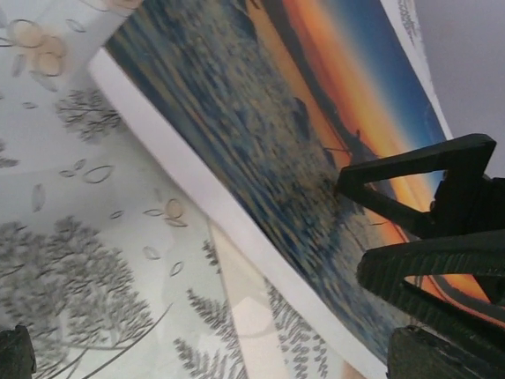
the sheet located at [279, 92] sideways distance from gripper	right by 1.4 inches
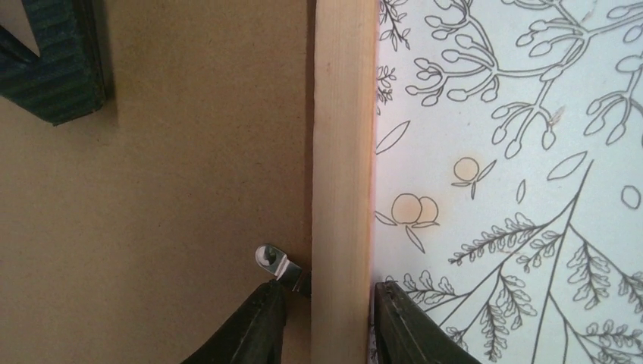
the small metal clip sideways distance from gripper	left by 0.7 inches
